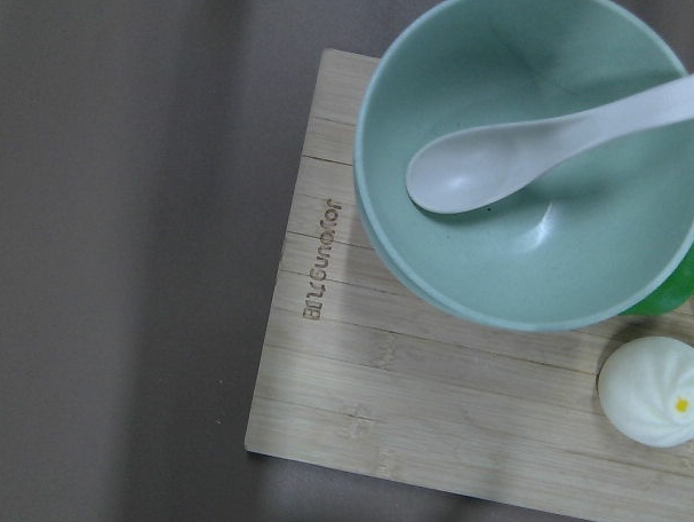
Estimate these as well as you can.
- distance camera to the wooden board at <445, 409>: 31 centimetres
